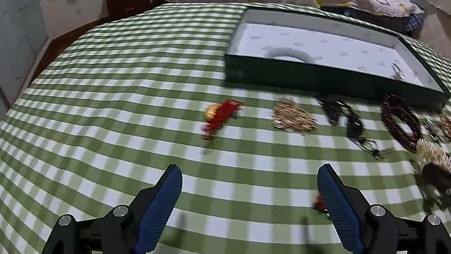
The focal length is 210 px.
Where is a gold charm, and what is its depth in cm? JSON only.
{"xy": [287, 116], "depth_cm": 20.8}
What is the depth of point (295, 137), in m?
0.193
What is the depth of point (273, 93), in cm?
23.7
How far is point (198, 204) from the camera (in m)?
0.141
